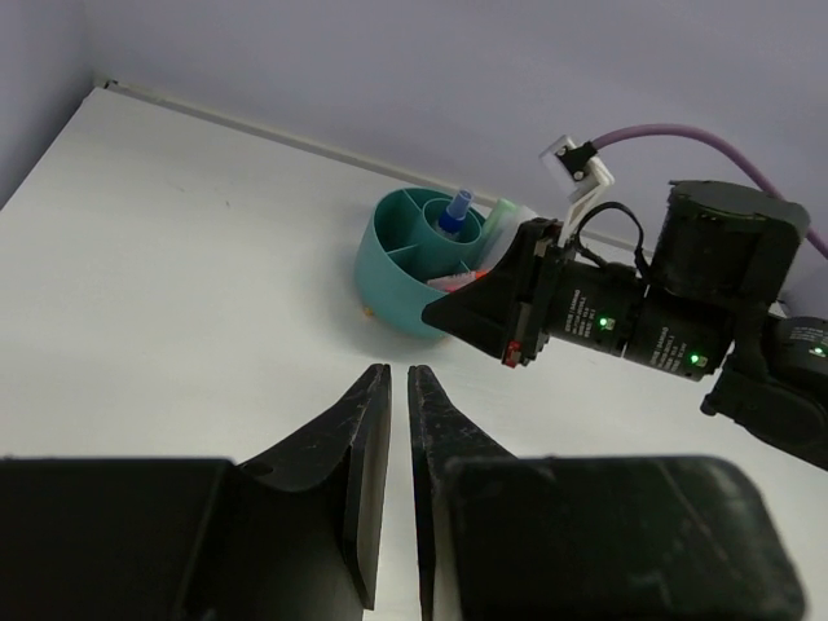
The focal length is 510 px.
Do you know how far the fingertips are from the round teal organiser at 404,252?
roughly 368 mm
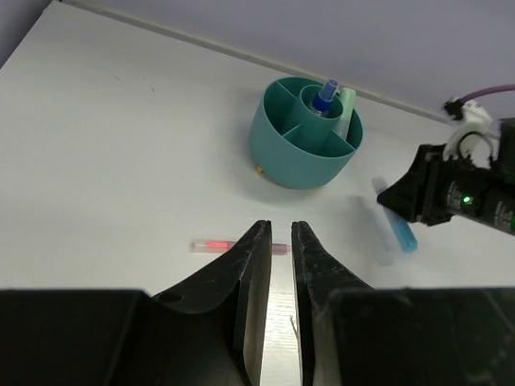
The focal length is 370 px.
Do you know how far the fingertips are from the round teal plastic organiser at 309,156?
roughly 316 mm
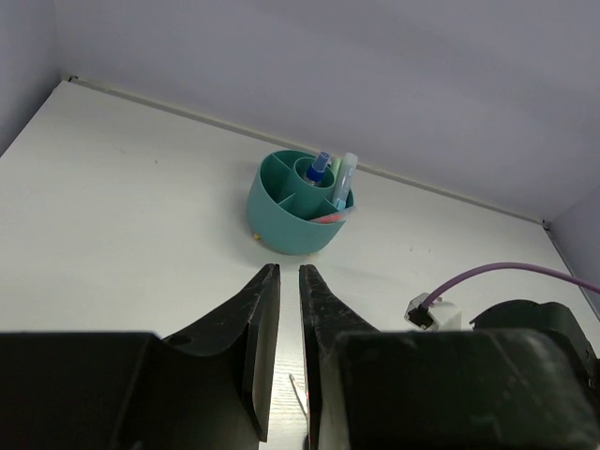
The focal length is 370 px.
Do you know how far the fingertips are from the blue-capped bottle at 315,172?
roughly 370 mm
